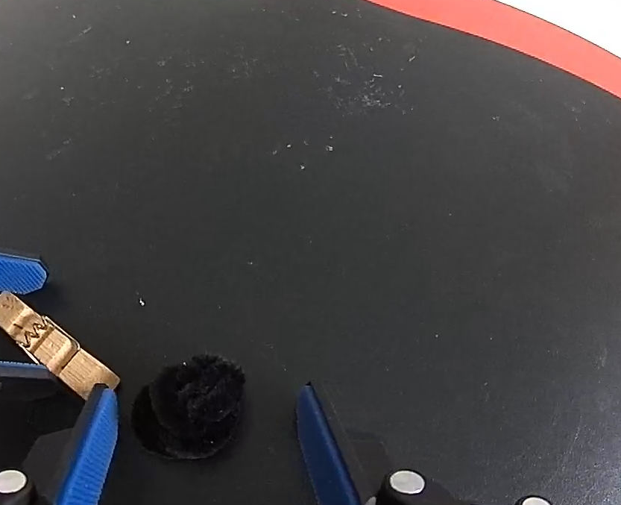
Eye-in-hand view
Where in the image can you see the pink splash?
I can't find the pink splash in this picture.
Where in the image can you see the soft black fuzzy pompom?
(194, 413)
